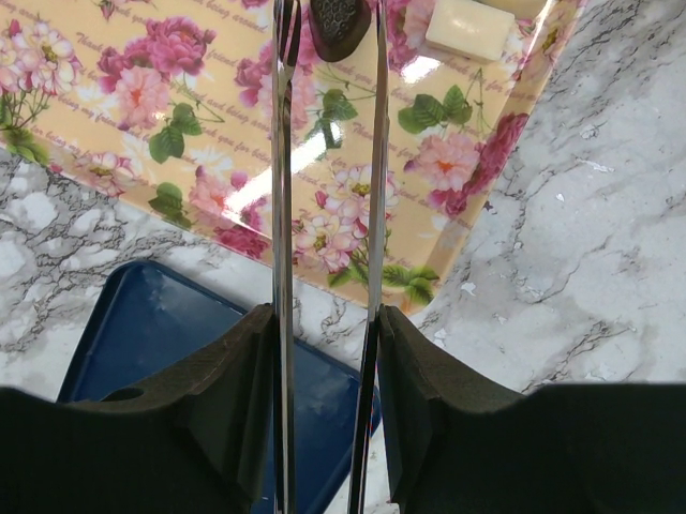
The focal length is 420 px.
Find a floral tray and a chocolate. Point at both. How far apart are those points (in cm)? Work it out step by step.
Floral tray: at (139, 99), depth ≈ 22.8 cm
Chocolate: at (339, 21), depth ≈ 19.4 cm
Offset across the image ≈ 11.2 cm
Depth offset = 22.8 - 19.4 = 3.4 cm
Total distance = √(offset across the image² + depth offset²) = √(11.2² + 3.4²) = 11.7 cm
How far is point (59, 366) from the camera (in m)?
0.28
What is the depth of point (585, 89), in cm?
20.9
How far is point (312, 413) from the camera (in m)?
0.27
